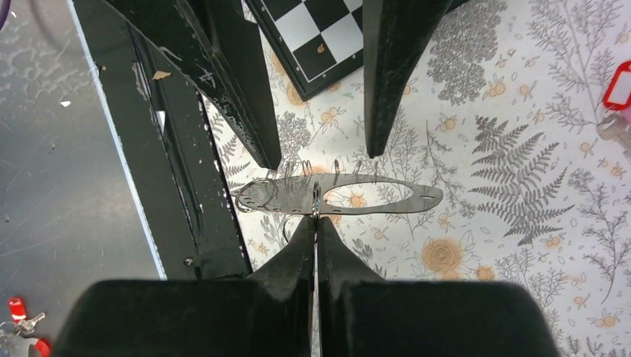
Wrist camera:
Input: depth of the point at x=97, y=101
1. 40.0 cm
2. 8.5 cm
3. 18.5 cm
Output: 1. 40.0 cm
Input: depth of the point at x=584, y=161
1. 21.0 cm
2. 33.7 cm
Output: 2. 33.7 cm
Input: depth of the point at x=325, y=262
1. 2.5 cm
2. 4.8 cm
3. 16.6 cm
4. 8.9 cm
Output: 4. 8.9 cm
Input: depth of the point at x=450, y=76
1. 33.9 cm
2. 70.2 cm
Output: 1. 33.9 cm
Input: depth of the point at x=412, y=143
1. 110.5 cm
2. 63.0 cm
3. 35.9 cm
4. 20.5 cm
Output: 3. 35.9 cm
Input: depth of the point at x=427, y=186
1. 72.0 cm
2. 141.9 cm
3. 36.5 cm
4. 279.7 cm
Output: 3. 36.5 cm
